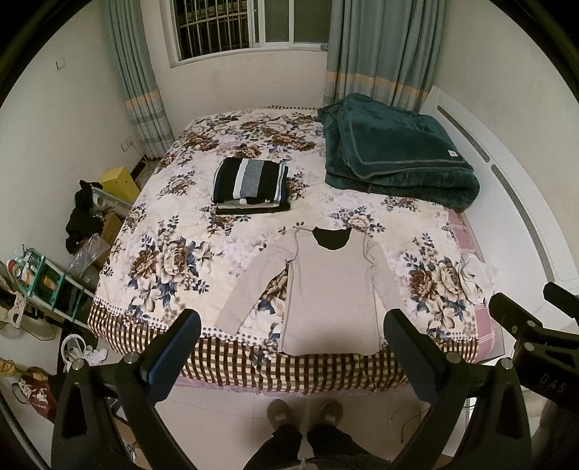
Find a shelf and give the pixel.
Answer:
[43, 275]

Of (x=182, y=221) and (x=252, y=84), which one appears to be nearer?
(x=182, y=221)

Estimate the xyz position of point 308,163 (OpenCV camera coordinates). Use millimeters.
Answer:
(90, -442, 1128)

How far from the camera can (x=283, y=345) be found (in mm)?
657

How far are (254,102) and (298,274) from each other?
1.66 meters

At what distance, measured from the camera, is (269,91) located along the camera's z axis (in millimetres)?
1562

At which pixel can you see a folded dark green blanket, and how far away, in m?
[394, 152], 0.872 m

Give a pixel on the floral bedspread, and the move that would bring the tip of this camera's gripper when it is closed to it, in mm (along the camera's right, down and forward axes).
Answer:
(174,253), offset (-484, -3, 698)

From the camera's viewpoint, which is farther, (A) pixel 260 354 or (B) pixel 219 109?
(B) pixel 219 109

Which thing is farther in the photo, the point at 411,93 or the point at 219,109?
the point at 219,109

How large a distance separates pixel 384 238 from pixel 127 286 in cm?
112.1

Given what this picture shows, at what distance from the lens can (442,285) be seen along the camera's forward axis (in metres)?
0.77

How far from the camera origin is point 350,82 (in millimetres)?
1388

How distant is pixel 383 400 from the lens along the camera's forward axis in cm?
91.2

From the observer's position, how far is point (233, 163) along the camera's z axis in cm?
90.8

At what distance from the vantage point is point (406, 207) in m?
0.99

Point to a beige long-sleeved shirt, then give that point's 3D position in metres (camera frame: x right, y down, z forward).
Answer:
[329, 289], at (0.135, 0.154, 0.763)

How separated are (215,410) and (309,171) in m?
1.36

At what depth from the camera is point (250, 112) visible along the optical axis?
1474 mm

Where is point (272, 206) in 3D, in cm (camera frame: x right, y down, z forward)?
(-7.8, -16.2, 89.6)

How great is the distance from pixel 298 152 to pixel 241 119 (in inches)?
24.81
